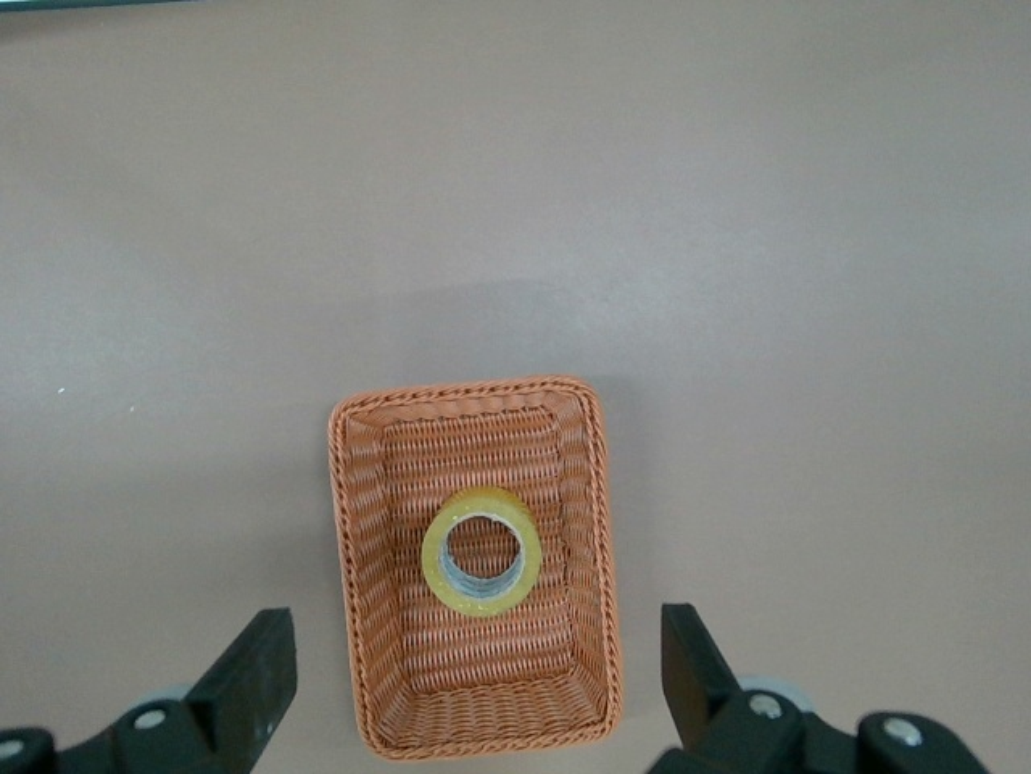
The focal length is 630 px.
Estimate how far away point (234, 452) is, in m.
0.613
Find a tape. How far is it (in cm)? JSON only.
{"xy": [471, 595], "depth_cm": 57.8}
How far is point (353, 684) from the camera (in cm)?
56.8
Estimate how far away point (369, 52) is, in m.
0.595
